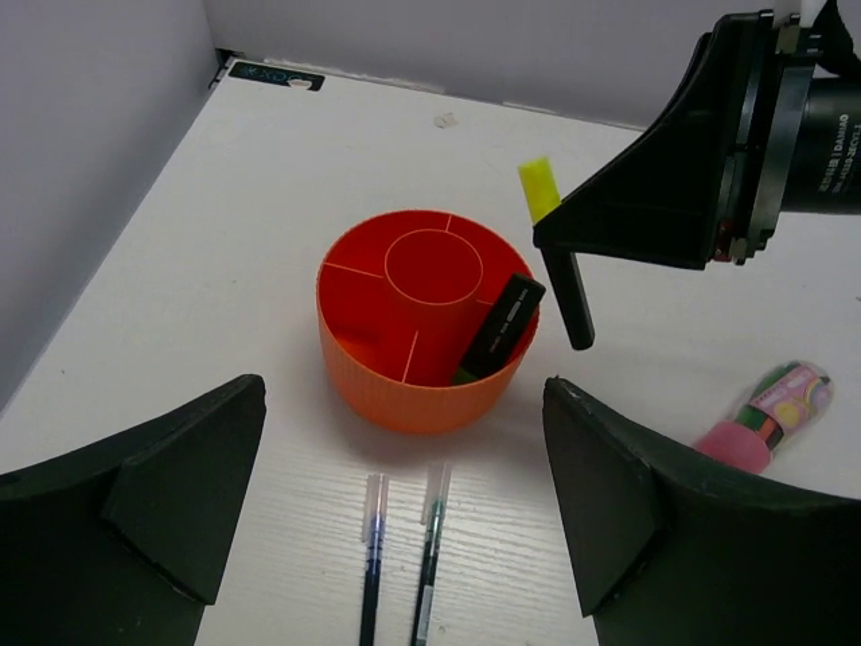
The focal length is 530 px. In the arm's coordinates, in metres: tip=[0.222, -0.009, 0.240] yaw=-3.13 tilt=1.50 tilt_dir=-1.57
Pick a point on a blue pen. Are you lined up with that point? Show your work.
Blue pen: at (378, 483)
Spot straight below the gripper: (365, 562)
Offset right in the image ≈ 0.006 m
Offset up in the image ≈ 0.052 m
Image right, in the arm's axes = (cos(yaw), sin(yaw)) = (cos(-3.13), sin(-3.13)) = (-1.000, -0.012)
Image up, in the arm's axes = (-sin(yaw), cos(yaw)) = (0.012, -1.000)
Move = offset right × image right + offset up × image up = 0.006 × (-1.000, -0.012) + 0.052 × (0.012, -1.000) = (-0.005, -0.052) m
Target = tip + move = (0.222, -0.009) + (-0.005, -0.052) = (0.217, -0.061) m
Length of the move = √((-0.005)² + (-0.052)²) = 0.052 m
Lined up (within 0.02 m)? 0.052 ≥ 0.02, so no
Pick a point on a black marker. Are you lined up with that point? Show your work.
Black marker: at (498, 337)
Spot straight below the gripper: (365, 562)
Offset right in the image ≈ 0.072 m
Offset up in the image ≈ 0.119 m
Image right, in the arm's axes = (cos(yaw), sin(yaw)) = (cos(-3.13), sin(-3.13)) = (-1.000, -0.012)
Image up, in the arm's axes = (-sin(yaw), cos(yaw)) = (0.012, -1.000)
Move = offset right × image right + offset up × image up = 0.072 × (-1.000, -0.012) + 0.119 × (0.012, -1.000) = (-0.071, -0.120) m
Target = tip + move = (0.222, -0.009) + (-0.071, -0.120) = (0.151, -0.129) m
Length of the move = √((-0.071)² + (-0.120)²) = 0.139 m
Lined up (within 0.02 m)? 0.139 ≥ 0.02, so no
